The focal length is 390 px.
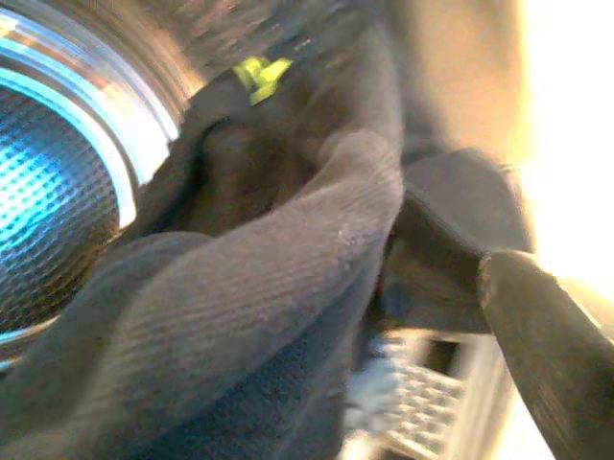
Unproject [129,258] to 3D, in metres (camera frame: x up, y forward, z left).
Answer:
(-0.005, 0.070, 0.032)

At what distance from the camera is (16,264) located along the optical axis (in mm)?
492

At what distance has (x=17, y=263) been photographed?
1.616 ft

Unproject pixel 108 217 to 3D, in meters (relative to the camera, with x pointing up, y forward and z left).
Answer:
(0.017, 0.527, 0.273)

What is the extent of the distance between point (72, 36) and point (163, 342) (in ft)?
1.87

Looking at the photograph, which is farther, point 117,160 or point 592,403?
point 117,160

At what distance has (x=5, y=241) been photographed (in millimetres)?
491

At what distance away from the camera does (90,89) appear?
51.3cm

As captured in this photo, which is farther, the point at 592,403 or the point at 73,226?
the point at 73,226

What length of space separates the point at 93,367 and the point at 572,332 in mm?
82

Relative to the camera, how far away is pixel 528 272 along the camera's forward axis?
8.1 centimetres

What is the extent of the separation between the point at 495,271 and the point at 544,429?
32 mm

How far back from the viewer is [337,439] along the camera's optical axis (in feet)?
0.29

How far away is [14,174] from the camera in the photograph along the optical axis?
497 millimetres

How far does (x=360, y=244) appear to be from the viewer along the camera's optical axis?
0.07m

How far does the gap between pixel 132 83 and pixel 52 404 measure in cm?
54.5

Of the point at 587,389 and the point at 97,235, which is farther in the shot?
the point at 97,235

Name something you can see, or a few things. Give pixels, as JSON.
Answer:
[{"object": "neon-green tag", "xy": [258, 75]}]
